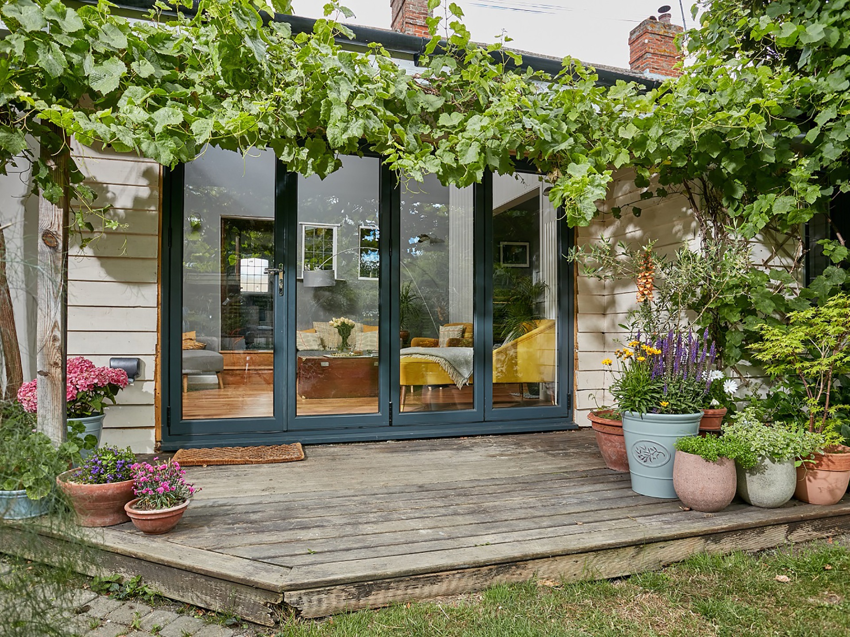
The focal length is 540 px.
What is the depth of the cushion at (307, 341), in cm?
377.5
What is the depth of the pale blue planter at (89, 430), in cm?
291.8
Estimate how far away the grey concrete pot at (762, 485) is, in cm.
248.4
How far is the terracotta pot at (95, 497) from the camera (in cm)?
218.2
